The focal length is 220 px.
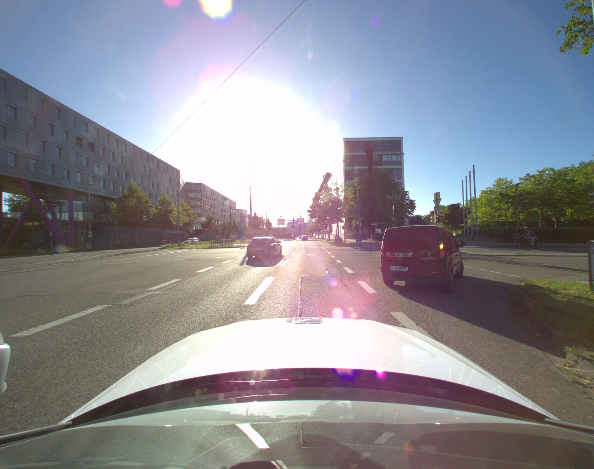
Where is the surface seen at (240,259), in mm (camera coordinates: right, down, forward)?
(-3837, 1660, 14051)

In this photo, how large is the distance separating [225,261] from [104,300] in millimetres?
7839

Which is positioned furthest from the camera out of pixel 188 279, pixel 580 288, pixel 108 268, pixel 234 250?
pixel 234 250

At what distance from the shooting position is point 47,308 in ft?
15.8

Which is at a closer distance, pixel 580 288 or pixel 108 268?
pixel 580 288

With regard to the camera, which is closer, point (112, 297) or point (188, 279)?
point (112, 297)

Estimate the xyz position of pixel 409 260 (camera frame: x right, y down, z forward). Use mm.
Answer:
(2549, 631, 5249)

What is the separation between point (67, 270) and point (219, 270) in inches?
288

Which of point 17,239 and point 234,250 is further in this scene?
point 17,239

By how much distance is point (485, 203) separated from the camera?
52973 millimetres

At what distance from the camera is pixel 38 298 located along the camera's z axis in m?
5.71

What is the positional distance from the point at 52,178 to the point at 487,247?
67729mm

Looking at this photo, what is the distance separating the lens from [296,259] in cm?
1347

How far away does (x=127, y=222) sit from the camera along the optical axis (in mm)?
44416

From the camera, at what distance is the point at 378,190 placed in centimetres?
4658

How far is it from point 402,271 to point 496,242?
25959 mm

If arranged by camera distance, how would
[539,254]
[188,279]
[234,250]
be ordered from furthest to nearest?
[234,250] > [539,254] > [188,279]

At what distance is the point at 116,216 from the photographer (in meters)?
44.4

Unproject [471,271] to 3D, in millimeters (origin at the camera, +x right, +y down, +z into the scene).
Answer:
(6800, 1491, 8877)

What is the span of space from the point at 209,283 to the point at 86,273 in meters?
6.82

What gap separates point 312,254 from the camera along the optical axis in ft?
57.6

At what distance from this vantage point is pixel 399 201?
1758 inches

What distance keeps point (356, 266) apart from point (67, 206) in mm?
60073
